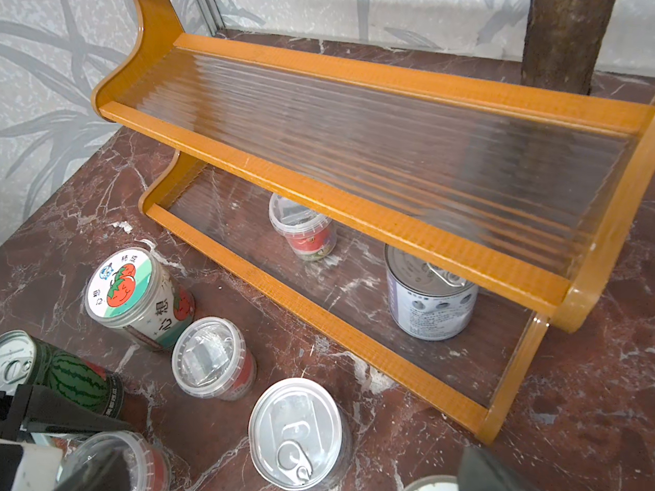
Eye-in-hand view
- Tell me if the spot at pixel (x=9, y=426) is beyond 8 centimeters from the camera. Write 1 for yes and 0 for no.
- 1
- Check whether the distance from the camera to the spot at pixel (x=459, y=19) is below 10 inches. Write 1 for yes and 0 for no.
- 0
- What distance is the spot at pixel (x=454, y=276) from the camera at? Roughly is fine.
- 27 centimeters
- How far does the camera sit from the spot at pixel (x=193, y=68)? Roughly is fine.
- 40 centimeters
